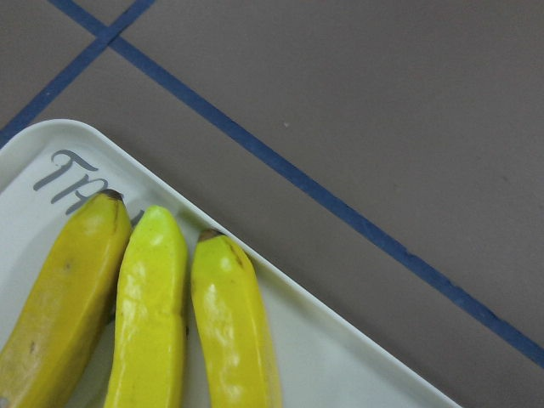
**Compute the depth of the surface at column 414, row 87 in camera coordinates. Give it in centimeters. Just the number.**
25.8

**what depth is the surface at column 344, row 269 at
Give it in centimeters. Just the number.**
22.9

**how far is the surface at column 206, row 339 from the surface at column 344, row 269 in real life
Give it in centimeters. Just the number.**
8.7

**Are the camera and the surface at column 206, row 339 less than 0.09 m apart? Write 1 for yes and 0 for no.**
0

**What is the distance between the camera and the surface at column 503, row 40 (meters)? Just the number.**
0.270

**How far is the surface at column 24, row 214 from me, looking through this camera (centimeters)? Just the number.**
22.3

